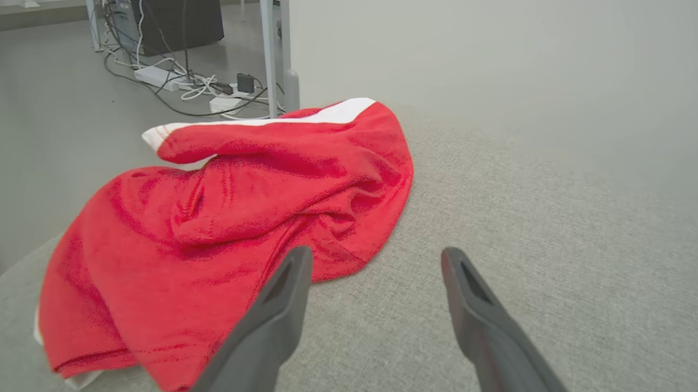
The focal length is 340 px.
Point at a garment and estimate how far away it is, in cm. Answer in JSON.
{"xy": [223, 229], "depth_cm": 18.4}
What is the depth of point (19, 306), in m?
0.178
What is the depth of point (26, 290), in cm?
18.6
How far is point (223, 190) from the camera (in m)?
0.204
